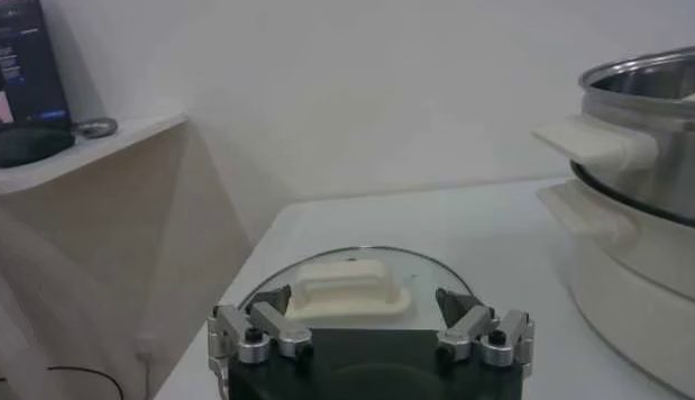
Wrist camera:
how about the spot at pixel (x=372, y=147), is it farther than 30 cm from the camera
Yes.
